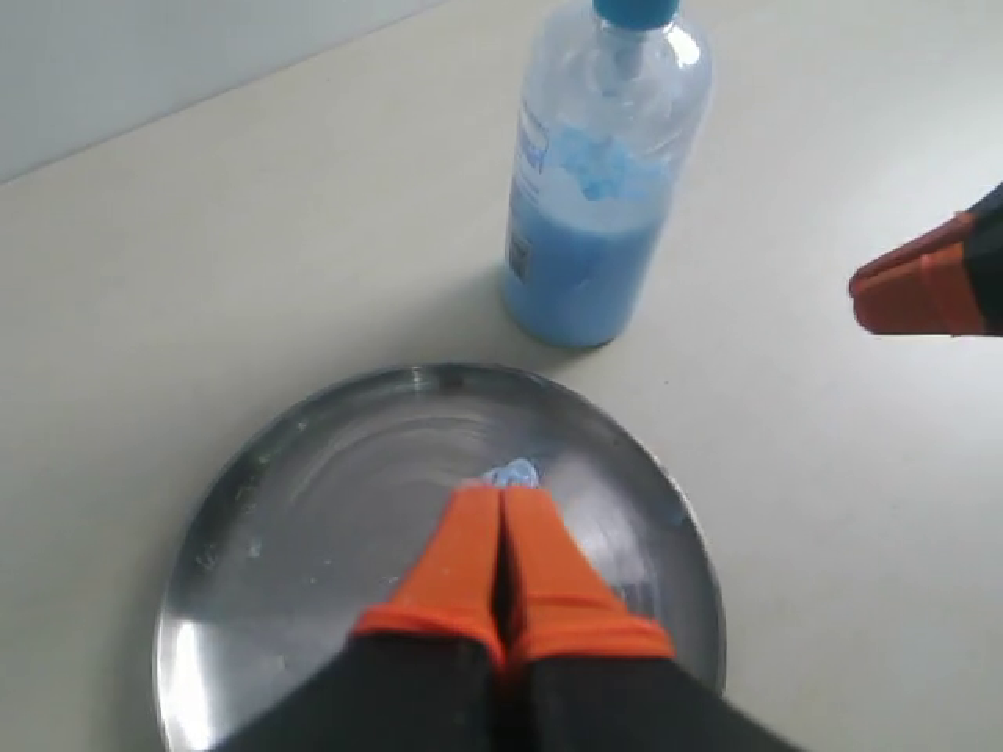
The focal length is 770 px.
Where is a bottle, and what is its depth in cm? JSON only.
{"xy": [618, 77], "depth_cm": 32.5}
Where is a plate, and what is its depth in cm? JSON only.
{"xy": [322, 513], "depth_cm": 39.7}
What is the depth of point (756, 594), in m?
0.382
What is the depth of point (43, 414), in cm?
43.0
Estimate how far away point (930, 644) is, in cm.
37.2
